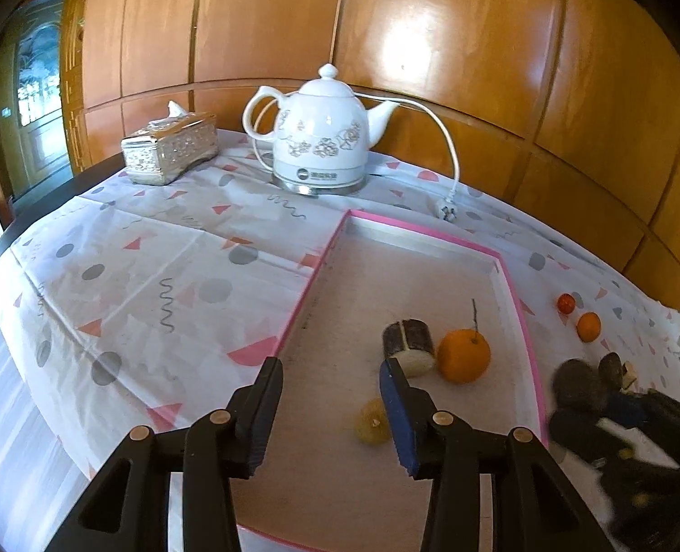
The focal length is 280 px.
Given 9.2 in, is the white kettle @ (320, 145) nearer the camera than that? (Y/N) N.
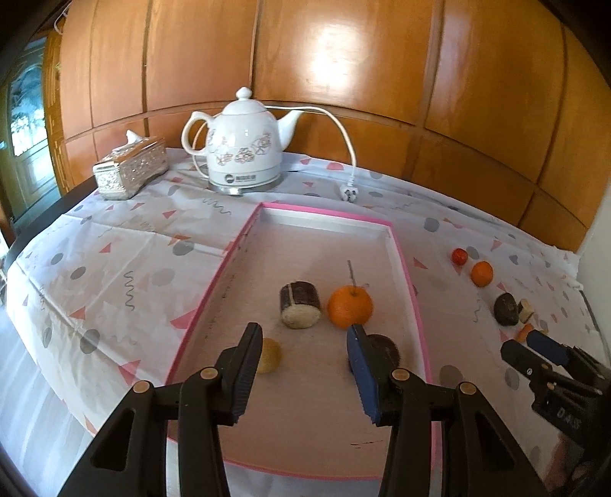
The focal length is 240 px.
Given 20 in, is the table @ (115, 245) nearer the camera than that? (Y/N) Y.
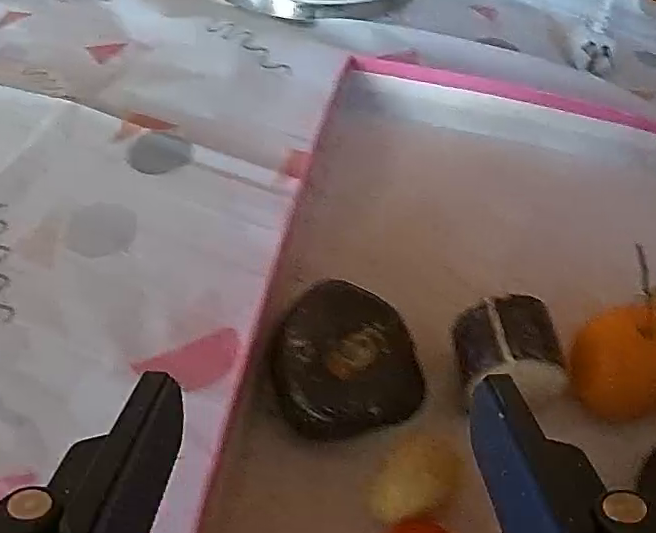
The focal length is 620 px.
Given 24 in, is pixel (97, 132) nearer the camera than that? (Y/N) Y.
